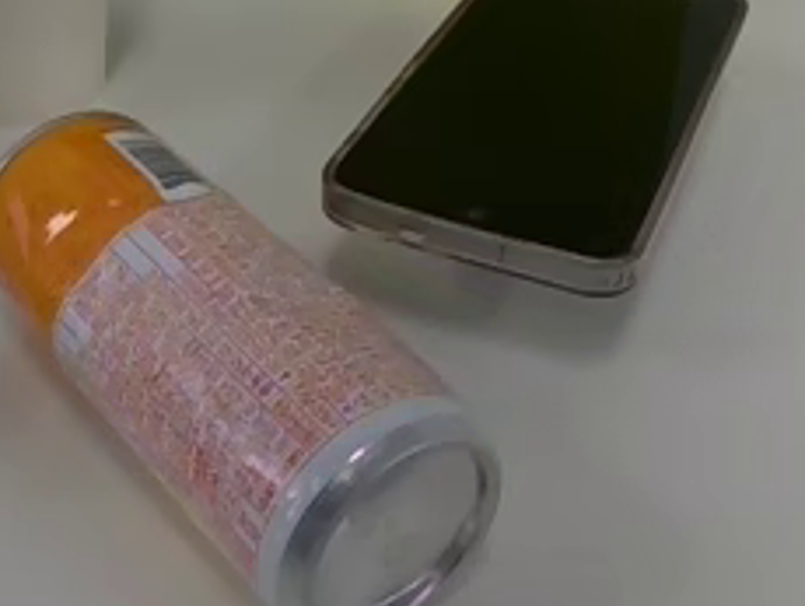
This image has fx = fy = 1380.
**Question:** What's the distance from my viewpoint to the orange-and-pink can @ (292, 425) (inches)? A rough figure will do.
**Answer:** 10 inches

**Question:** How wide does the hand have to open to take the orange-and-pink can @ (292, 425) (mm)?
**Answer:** 51 millimetres

